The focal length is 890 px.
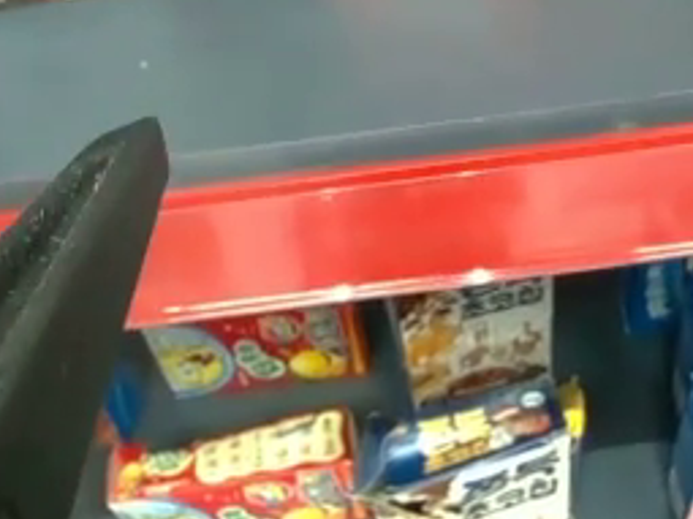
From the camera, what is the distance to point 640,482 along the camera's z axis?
62.0cm

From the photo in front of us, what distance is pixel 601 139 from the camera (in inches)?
9.92

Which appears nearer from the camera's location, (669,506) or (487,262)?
(487,262)

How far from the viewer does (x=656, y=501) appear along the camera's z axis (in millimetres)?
612

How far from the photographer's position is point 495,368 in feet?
2.020

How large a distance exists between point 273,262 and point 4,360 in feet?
0.599

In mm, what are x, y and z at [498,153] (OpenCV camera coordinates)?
(44, -31, 254)

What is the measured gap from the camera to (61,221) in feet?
0.333

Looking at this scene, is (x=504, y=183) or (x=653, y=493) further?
(x=653, y=493)

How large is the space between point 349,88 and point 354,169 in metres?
0.033

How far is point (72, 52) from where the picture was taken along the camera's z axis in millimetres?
306

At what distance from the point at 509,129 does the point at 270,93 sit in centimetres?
7.5

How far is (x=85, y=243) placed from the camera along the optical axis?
0.098 metres

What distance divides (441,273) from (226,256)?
6.2 cm

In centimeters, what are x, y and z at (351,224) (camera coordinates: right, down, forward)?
(0.3, -1.1, 26.0)

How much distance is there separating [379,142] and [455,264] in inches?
1.66

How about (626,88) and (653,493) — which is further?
(653,493)

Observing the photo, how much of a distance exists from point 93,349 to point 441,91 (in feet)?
0.615

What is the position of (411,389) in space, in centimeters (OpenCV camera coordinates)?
(4.7, 8.7, 62.2)

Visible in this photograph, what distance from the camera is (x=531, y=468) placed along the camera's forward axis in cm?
48.9

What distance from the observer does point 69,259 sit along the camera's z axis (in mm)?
95
